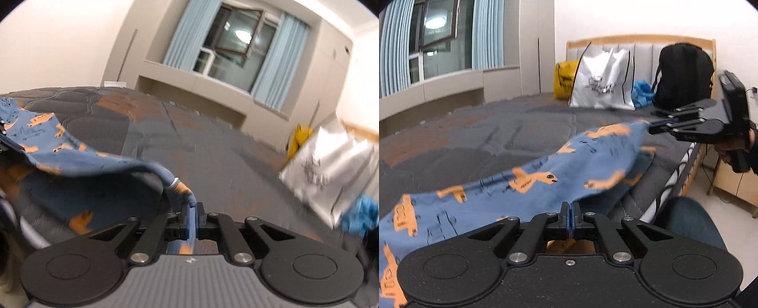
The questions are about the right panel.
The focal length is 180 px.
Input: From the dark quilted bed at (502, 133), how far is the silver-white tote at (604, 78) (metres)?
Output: roughly 0.524m
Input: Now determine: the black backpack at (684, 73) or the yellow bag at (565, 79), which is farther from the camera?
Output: the yellow bag
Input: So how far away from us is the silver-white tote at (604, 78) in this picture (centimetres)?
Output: roughly 74.3cm
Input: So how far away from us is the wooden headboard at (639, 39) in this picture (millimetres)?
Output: roughly 1125mm
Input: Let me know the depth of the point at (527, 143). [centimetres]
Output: roughly 42.6cm
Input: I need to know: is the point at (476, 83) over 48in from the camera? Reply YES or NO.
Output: YES
